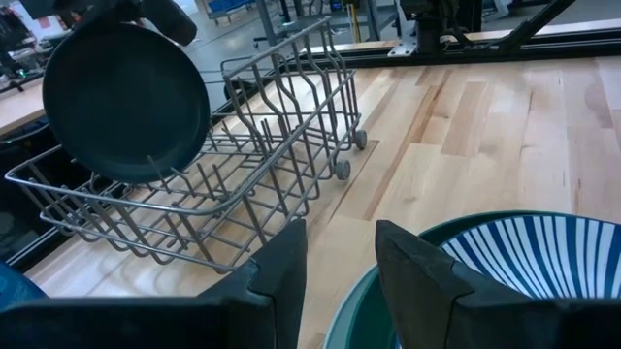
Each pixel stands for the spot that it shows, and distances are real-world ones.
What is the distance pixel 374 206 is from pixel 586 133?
0.872 ft

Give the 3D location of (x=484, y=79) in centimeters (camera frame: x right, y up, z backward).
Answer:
(28.9, 16.7, -52.7)

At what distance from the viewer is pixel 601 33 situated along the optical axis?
51.4 cm

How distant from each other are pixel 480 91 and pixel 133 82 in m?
0.497

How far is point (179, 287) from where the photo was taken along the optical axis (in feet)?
1.088

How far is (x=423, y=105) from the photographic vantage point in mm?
508

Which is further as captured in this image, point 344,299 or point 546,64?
point 546,64

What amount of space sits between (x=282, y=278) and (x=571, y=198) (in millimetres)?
348

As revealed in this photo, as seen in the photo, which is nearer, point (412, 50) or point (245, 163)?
point (245, 163)

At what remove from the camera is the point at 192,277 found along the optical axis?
33.7 cm

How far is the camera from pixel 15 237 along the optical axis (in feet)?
5.879

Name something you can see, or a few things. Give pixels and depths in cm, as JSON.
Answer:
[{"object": "dark teal plate", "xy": [124, 97], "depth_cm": 36.6}]

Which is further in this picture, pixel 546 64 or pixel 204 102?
pixel 546 64

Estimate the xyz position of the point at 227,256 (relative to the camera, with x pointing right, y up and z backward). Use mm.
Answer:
(-96, -88, -350)

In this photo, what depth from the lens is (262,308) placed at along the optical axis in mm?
50

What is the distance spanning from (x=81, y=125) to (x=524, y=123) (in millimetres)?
541

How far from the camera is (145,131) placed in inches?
14.76

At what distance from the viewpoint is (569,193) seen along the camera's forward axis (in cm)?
30.5
